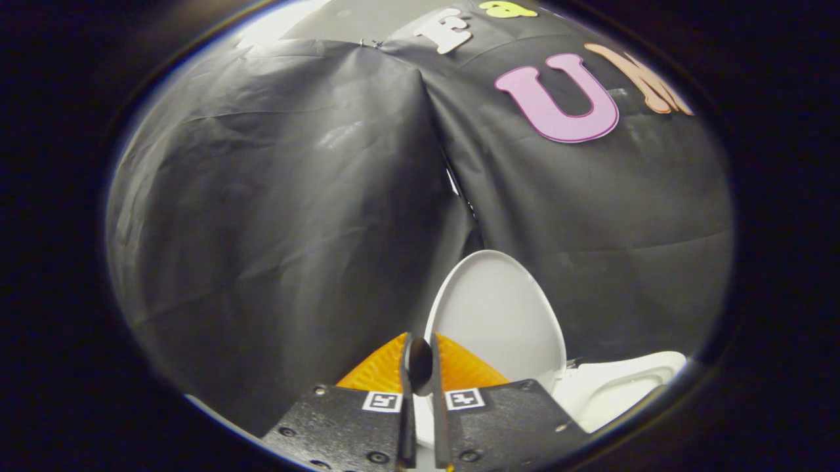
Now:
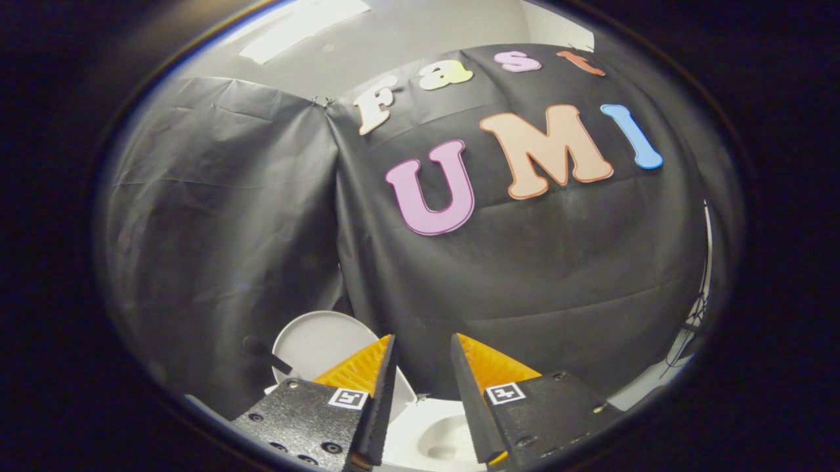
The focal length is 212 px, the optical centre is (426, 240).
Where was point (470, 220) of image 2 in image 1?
[619, 126]
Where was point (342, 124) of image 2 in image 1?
[407, 54]
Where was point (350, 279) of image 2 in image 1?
[481, 204]
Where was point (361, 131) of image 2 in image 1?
[439, 51]
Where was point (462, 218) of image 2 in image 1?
[611, 123]
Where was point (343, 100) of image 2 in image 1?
[397, 37]
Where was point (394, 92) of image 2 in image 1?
[462, 19]
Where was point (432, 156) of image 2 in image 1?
[550, 63]
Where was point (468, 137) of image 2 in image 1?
[580, 54]
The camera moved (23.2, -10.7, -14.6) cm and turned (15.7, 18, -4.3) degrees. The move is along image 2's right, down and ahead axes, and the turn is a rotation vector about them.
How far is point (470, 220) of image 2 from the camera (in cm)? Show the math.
Same point in image 1: (619, 126)
Lens distortion: too large to triangulate
Depth ≈ 57.3 cm
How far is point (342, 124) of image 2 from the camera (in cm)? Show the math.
Same point in image 1: (407, 54)
Lens distortion: too large to triangulate
Depth ≈ 90.7 cm
